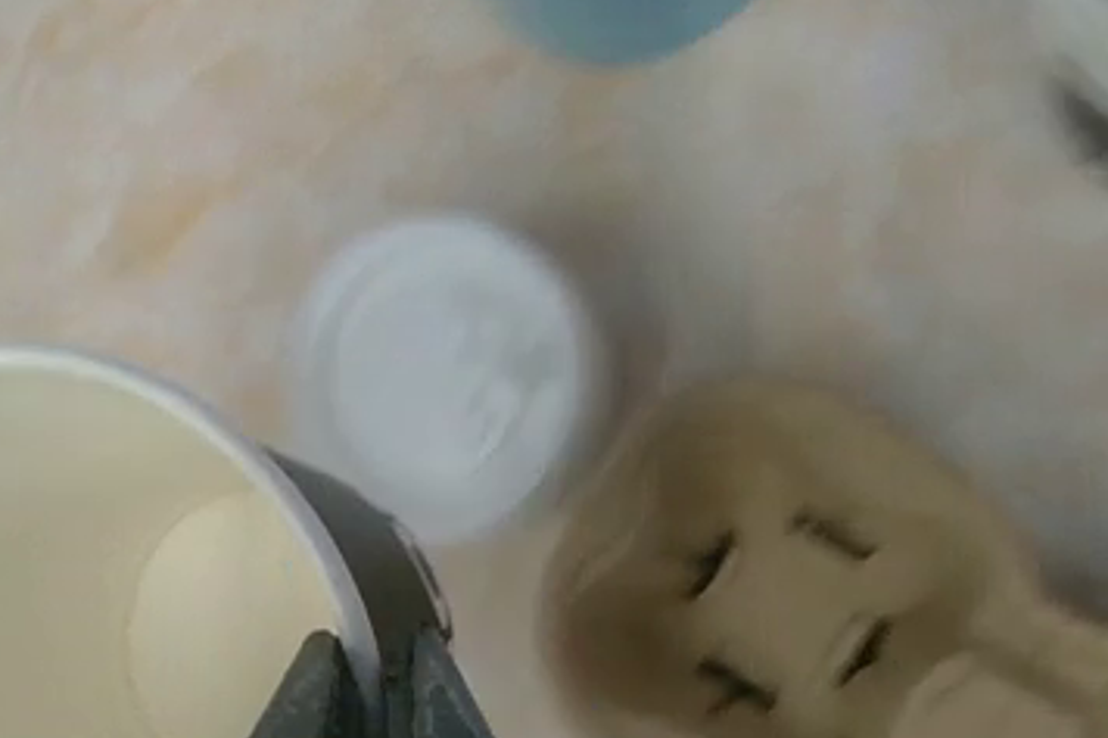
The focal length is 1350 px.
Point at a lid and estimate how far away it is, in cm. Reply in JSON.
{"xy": [449, 365], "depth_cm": 38.8}
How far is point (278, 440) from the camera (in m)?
0.46
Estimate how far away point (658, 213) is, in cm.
41.6
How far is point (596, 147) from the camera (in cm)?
42.4
